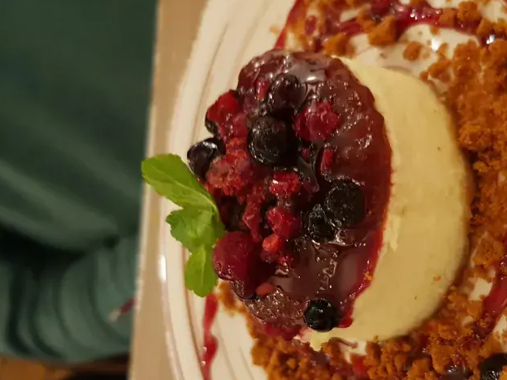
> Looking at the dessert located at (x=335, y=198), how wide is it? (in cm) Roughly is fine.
8 centimeters
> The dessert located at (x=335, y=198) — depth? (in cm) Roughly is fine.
24 centimeters
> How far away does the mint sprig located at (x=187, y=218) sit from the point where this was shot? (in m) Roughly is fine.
0.27 meters
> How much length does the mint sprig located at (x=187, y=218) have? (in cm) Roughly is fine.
4 centimeters
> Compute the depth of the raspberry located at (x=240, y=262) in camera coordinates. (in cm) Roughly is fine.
26 centimeters
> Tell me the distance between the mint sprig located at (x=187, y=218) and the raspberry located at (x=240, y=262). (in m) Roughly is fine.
0.02 meters
